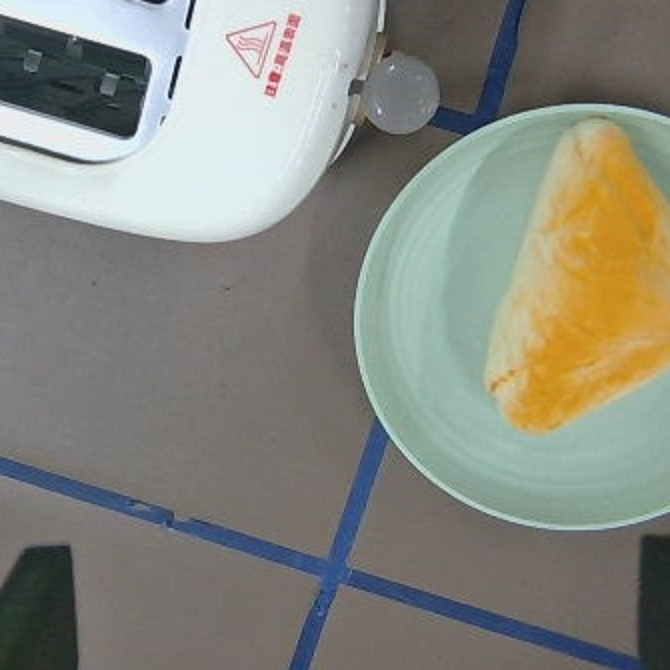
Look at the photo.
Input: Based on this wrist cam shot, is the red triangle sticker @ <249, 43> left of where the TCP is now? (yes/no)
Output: yes
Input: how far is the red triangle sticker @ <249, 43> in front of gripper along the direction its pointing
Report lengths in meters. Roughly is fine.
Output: around 0.13 m
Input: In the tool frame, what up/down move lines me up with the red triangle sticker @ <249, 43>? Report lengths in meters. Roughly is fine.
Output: up: 0.10 m
